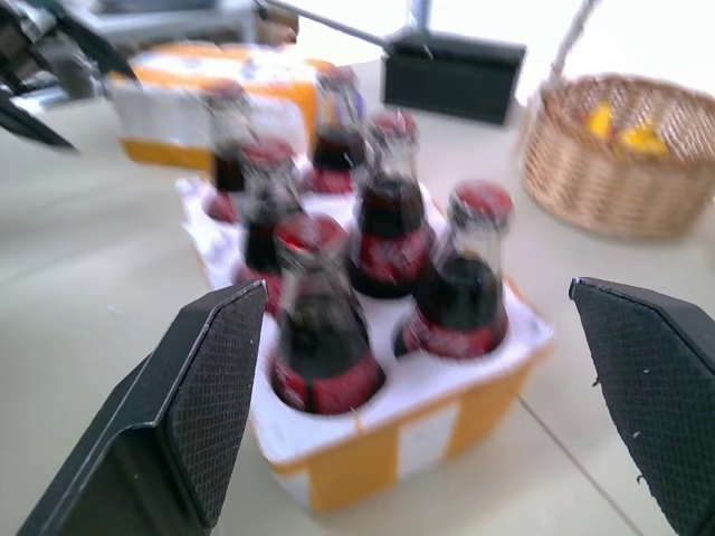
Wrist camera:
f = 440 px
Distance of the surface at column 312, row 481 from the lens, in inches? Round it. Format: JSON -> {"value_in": 8}
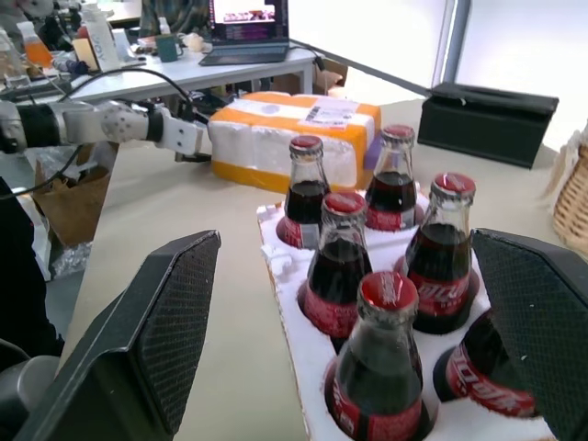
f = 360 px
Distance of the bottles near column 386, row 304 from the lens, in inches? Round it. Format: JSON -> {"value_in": 6}
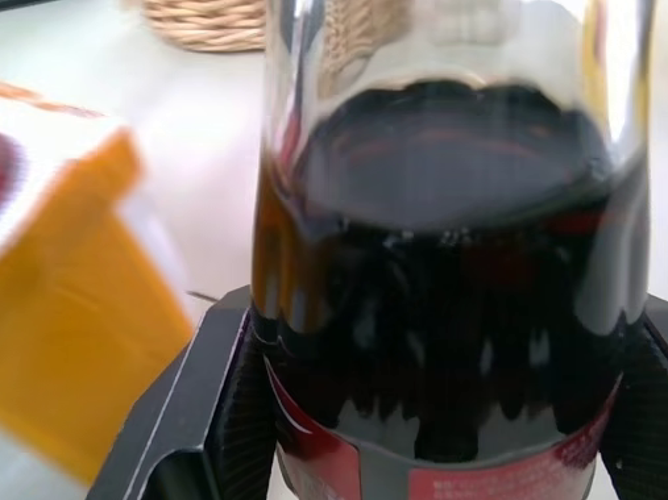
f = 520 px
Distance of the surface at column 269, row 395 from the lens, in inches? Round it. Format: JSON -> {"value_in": 3}
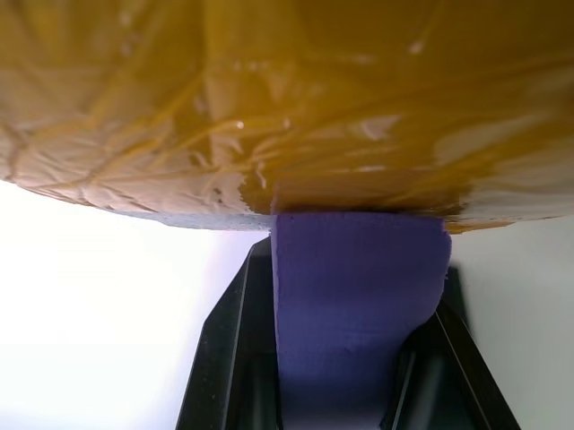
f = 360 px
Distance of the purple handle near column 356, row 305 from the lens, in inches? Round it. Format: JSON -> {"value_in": 2}
